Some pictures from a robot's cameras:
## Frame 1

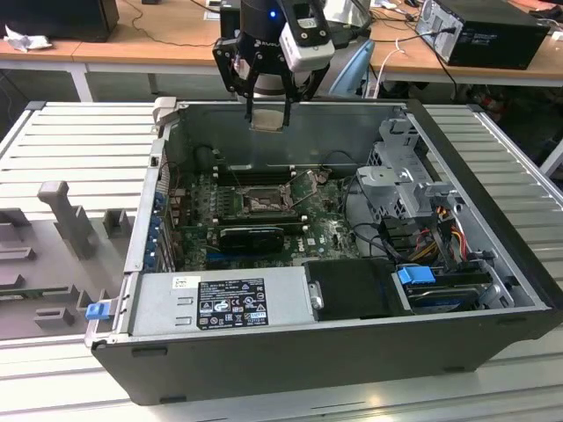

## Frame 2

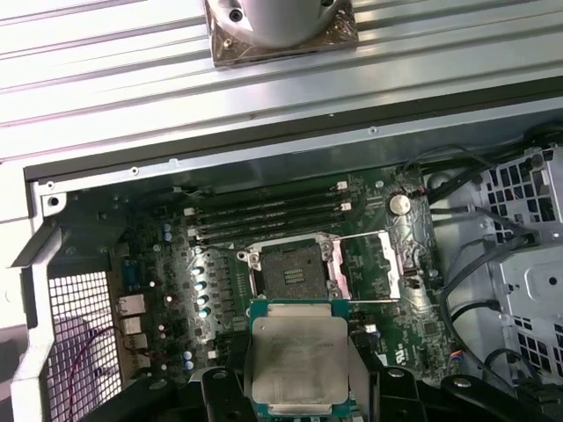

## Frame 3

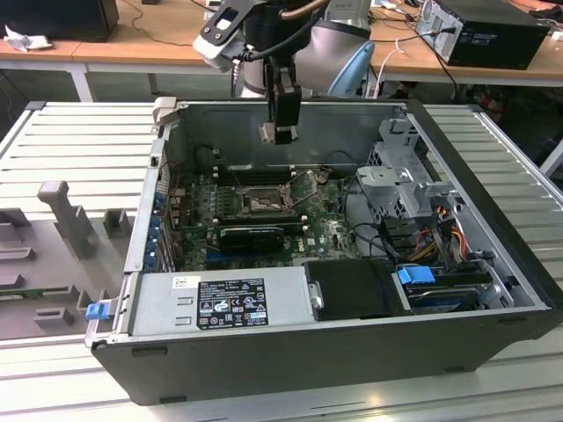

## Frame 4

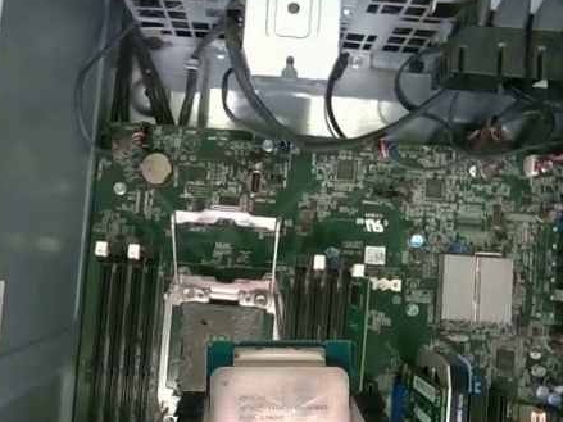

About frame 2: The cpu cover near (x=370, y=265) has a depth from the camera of 33.9 cm.
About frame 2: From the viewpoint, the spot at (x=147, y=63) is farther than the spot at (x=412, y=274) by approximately 5.9 cm.
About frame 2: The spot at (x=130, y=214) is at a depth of 34.8 cm.
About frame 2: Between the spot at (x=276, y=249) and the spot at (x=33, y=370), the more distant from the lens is the spot at (x=276, y=249).
